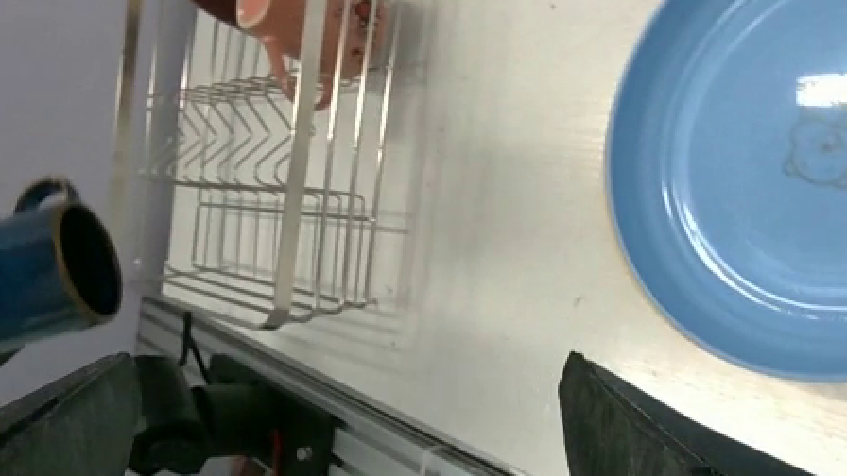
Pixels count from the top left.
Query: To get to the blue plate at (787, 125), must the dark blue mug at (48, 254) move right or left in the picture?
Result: Right
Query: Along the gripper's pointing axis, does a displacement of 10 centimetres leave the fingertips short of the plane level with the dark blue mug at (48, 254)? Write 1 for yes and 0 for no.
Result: 1
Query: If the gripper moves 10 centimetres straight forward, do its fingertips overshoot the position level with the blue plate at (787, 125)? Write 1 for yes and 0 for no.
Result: 0
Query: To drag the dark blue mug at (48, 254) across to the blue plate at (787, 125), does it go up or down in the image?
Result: Up
